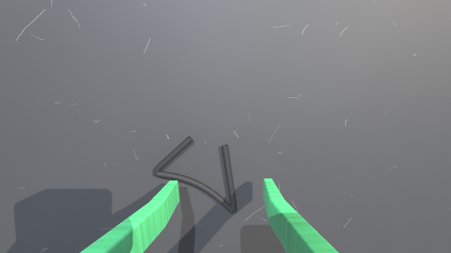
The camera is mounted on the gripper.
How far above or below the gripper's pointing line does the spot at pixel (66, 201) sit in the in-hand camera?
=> Down 0.5 in.
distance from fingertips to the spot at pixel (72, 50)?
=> ~4.2 in.
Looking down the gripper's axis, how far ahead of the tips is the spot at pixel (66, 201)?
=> ~0.5 in.
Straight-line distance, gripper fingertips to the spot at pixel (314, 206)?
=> ~2.4 in.
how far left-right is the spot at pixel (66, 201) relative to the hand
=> Left 3.7 in.
